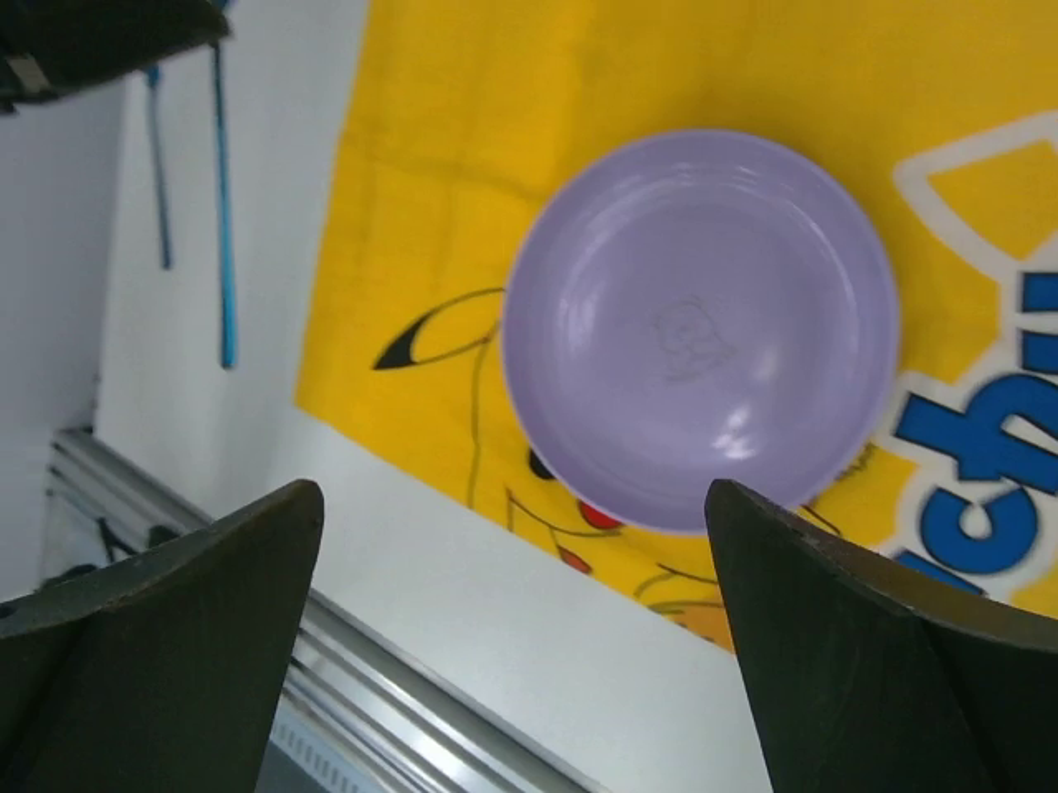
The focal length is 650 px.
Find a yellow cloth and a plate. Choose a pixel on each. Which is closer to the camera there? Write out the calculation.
Yellow cloth: pixel (486, 99), depth ~ 39.3 cm
Plate: pixel (703, 309), depth ~ 33.4 cm
Comparison: 33.4 < 39.3
Closer to the camera: plate
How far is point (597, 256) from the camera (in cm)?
35.8
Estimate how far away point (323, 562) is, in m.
0.508
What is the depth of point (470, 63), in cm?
39.6
